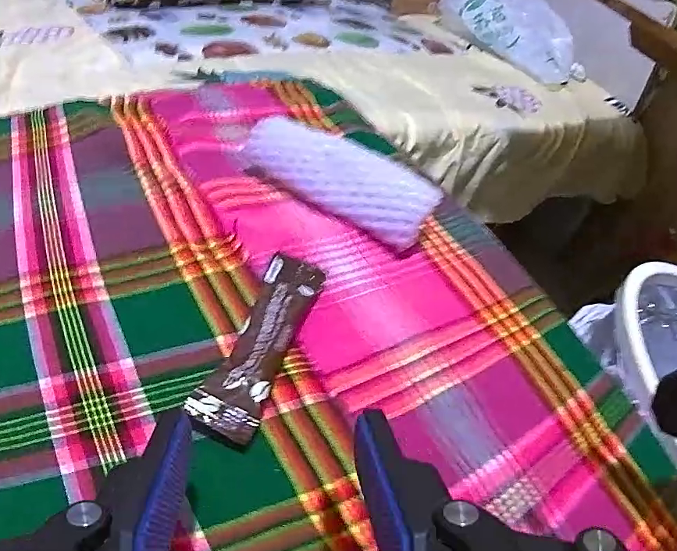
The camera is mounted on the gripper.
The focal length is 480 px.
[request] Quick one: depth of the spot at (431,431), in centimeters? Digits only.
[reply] 18.7
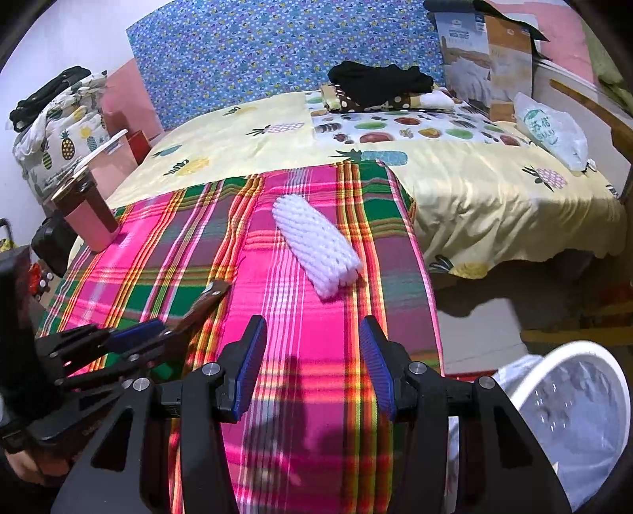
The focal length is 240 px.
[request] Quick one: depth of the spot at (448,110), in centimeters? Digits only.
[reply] 70.6
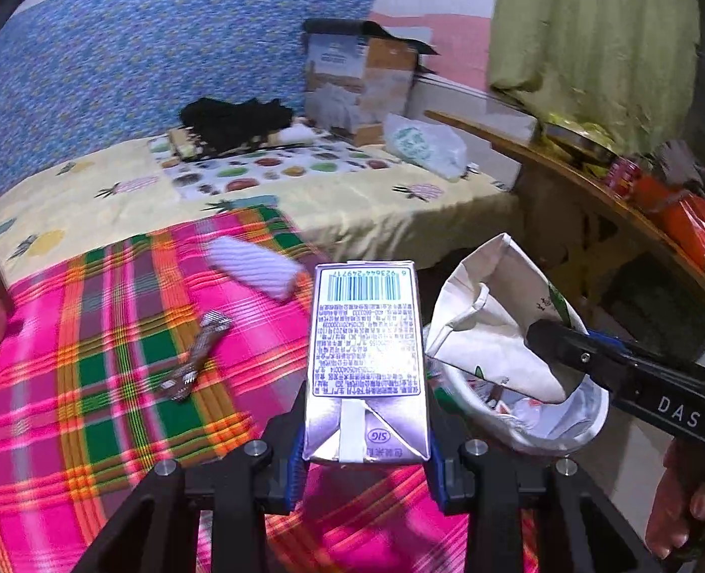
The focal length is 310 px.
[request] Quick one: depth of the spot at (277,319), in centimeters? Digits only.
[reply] 28.9
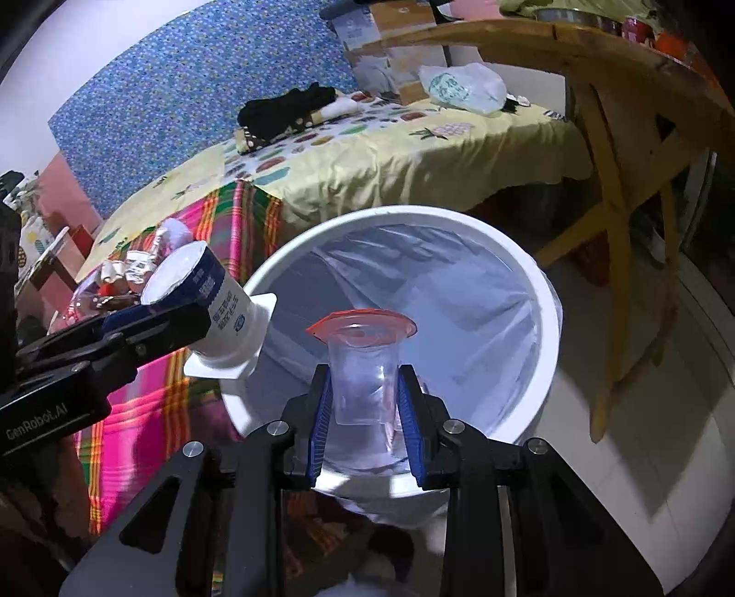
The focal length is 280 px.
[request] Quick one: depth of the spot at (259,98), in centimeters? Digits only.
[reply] 105.1
